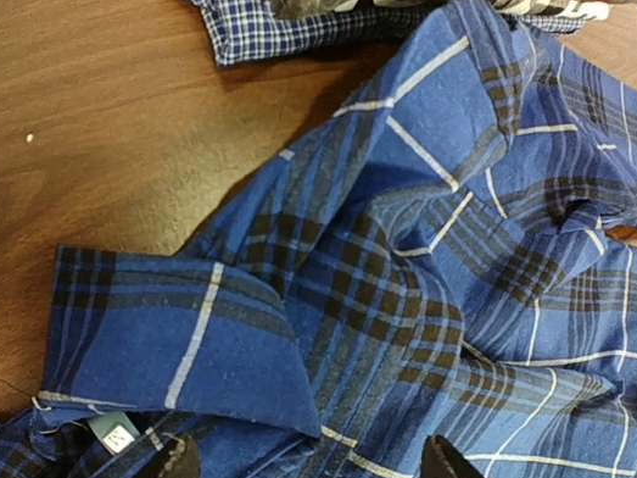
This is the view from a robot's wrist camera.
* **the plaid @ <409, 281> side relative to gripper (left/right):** right
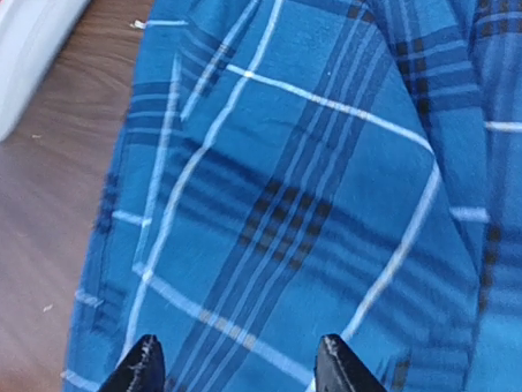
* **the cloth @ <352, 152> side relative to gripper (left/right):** right
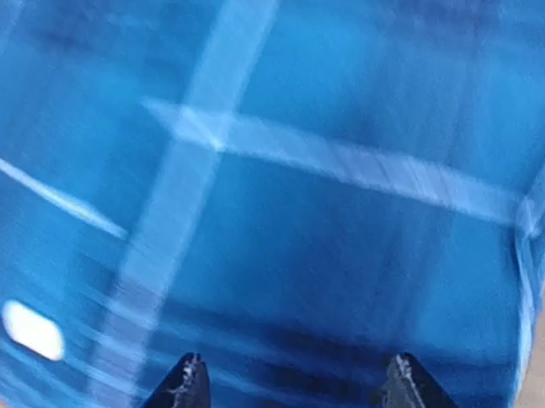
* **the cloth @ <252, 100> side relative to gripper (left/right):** left
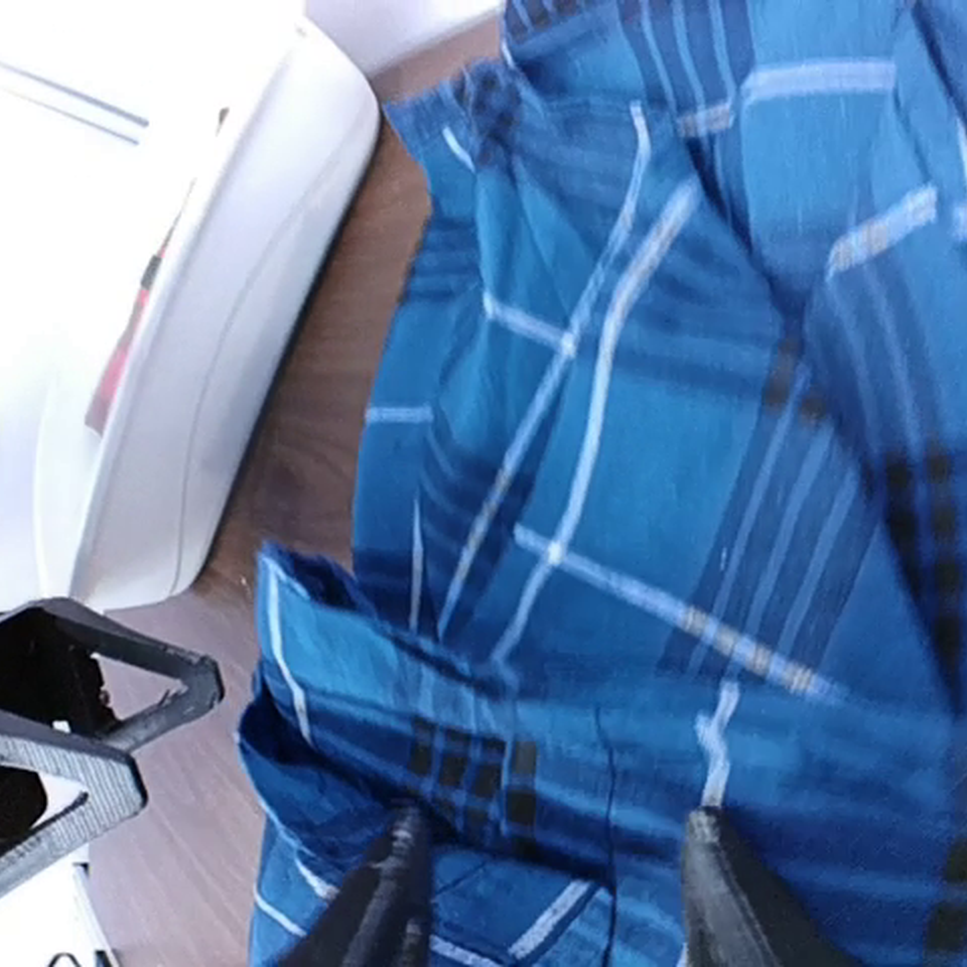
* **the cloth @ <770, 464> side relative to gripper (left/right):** right
